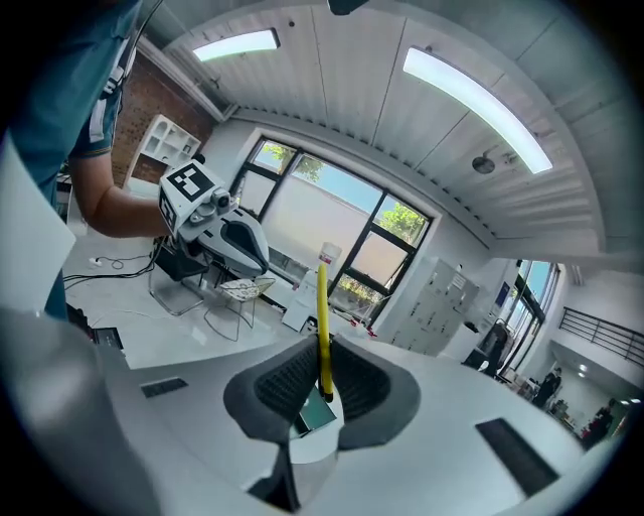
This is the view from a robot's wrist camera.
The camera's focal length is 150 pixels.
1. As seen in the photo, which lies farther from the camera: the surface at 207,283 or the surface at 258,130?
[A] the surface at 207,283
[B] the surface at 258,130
B
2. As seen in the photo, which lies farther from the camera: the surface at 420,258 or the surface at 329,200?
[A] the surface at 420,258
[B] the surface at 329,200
B
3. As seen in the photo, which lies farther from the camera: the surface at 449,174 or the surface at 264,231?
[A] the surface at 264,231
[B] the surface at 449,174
A
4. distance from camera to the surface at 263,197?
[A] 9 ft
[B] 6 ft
A
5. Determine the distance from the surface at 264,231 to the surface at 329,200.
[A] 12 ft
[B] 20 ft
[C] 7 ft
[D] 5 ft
D
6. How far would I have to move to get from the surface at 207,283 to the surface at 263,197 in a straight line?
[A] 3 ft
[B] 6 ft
B
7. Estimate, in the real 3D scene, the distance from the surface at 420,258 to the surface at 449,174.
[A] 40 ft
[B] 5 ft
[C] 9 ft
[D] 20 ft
B
